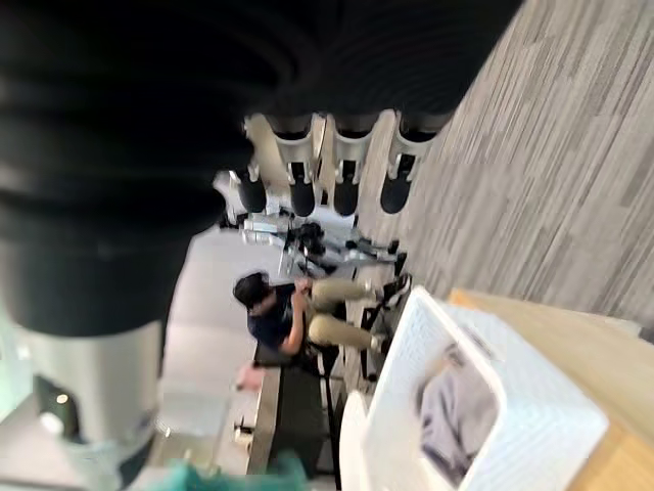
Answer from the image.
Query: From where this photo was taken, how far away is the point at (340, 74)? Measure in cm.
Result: 7.0 cm.
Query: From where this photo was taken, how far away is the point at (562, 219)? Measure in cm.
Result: 91.3 cm.
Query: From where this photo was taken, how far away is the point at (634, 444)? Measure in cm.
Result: 26.4 cm.
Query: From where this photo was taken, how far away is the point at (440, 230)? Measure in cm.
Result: 157.7 cm.
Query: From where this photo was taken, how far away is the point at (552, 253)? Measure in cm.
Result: 92.9 cm.
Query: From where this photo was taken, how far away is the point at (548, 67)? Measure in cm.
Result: 104.0 cm.
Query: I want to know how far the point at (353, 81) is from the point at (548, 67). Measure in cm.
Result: 136.1 cm.
